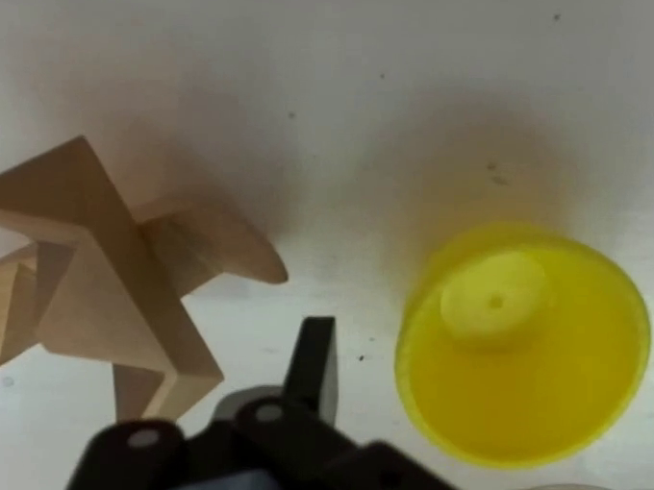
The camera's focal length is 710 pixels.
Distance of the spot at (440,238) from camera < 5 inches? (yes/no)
No
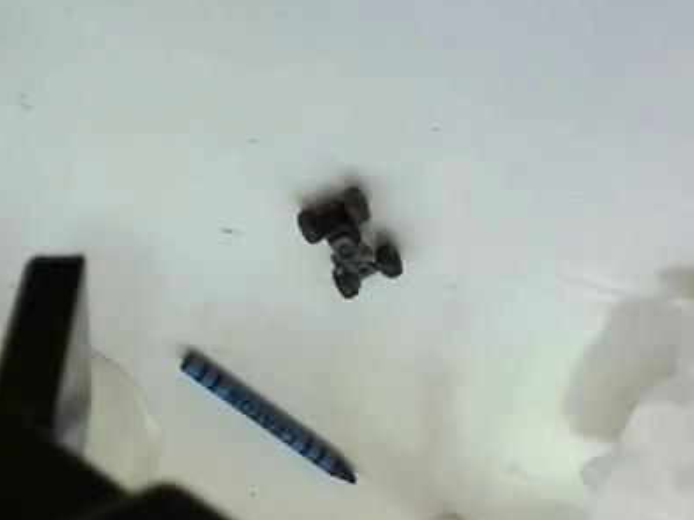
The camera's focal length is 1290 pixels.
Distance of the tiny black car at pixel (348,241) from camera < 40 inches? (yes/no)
Yes
